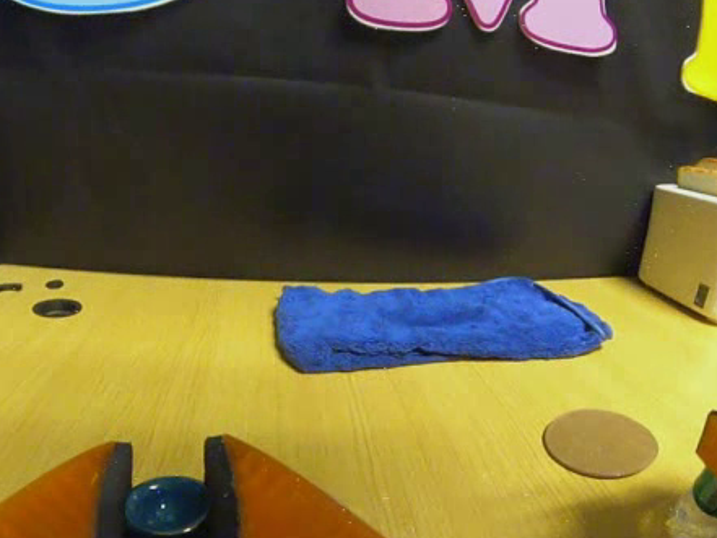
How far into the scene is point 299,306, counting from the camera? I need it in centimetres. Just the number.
52.4
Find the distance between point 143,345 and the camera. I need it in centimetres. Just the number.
44.8
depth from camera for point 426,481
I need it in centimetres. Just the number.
30.7
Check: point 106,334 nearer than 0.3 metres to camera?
No
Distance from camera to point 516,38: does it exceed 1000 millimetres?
No
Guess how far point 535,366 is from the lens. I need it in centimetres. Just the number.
46.8
